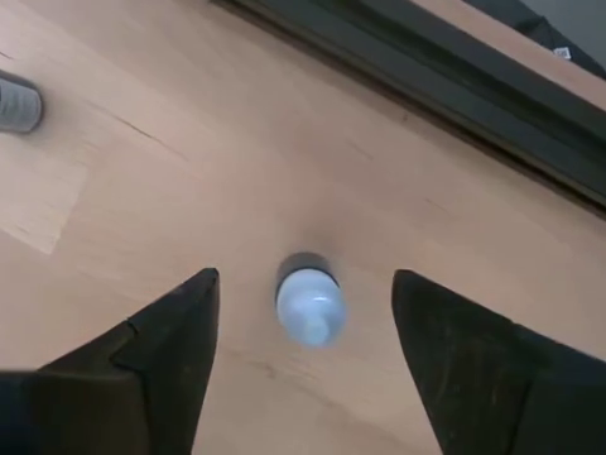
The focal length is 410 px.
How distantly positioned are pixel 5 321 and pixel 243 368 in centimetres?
8.5

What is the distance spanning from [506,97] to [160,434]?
121 millimetres

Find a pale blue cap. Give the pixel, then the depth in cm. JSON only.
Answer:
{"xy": [309, 303], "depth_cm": 9.9}

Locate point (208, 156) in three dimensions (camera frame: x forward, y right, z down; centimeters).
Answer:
(13.2, -3.1, -2.3)

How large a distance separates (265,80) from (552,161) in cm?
8.9

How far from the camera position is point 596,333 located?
5.78 inches

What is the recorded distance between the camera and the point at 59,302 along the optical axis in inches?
5.30

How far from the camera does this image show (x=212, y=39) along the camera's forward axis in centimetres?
12.8

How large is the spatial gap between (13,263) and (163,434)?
10.1cm

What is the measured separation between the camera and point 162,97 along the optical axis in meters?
0.129

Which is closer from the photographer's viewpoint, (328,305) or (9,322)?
(328,305)

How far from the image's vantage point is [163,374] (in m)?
0.068

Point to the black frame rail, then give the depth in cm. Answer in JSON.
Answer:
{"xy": [462, 87], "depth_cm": 12.1}

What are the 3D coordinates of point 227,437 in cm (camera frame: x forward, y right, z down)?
(14.4, -2.7, 7.5)

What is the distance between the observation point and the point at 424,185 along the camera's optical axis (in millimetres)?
138

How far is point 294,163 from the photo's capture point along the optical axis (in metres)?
0.134

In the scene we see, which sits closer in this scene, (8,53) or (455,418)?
(455,418)

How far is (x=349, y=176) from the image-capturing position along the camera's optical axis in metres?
0.136

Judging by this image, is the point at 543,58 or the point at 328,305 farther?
the point at 543,58
